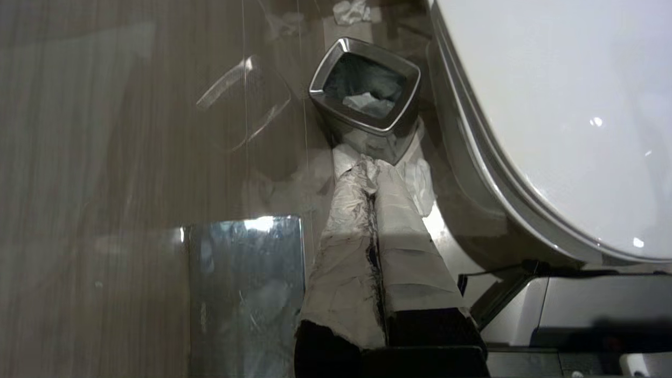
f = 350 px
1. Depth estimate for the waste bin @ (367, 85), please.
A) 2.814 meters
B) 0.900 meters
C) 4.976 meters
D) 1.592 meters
B
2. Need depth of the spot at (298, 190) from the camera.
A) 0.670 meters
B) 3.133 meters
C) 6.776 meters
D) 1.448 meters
A
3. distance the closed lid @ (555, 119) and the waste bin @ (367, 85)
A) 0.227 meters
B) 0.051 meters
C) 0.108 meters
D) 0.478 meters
D
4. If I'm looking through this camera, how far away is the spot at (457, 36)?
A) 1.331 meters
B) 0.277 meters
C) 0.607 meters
C
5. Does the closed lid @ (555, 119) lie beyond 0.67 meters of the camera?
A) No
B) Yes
A
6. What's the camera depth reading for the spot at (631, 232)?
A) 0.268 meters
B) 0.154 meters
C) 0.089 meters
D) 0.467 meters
D
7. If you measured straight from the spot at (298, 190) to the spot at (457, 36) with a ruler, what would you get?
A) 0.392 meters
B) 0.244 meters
A
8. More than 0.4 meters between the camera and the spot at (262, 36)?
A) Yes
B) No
A
